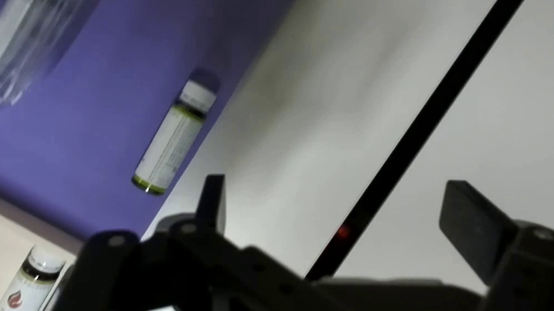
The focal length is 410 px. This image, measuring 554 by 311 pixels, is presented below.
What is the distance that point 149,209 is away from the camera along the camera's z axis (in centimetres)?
28.0

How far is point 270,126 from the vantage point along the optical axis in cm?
28.8

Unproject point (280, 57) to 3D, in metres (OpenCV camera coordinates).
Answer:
(0.003, -0.069, 0.282)

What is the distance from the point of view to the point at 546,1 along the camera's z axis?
0.997 ft

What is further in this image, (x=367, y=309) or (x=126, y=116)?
(x=126, y=116)

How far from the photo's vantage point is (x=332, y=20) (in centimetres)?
28.5

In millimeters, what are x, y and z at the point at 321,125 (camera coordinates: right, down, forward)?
(32, -21, 294)

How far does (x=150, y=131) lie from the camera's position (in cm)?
27.4

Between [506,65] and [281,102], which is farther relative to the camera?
[506,65]

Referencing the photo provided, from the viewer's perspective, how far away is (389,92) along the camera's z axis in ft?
0.98

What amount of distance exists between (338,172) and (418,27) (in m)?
0.12

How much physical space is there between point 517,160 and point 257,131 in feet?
0.67

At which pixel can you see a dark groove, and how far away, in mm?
(418, 128), 306 mm

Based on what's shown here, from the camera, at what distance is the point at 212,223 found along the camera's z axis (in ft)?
0.41

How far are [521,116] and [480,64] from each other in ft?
0.17

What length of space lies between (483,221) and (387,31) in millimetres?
193

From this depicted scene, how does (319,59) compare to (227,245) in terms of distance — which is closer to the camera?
(227,245)

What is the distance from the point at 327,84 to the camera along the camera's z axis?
291mm
